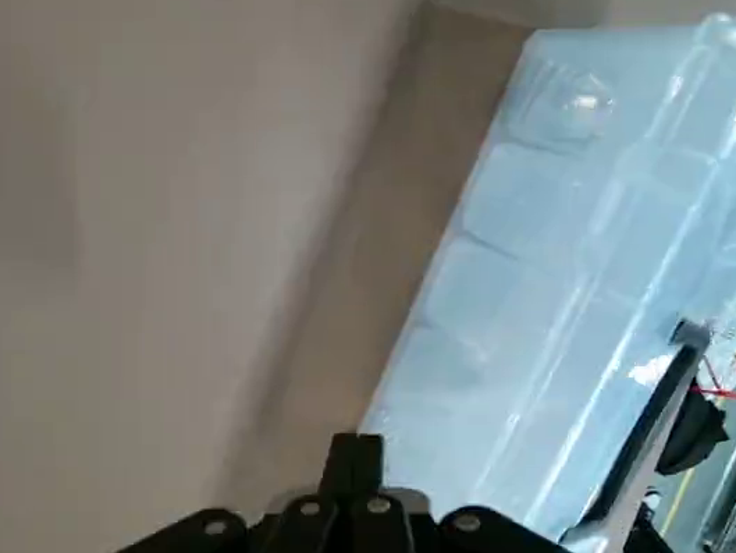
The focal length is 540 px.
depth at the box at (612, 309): 21.9 cm
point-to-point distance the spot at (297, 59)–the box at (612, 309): 16.9 cm
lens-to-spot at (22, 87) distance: 18.7 cm
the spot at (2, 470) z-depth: 23.7 cm
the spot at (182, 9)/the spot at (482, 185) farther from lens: the spot at (482, 185)
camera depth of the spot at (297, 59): 22.6 cm
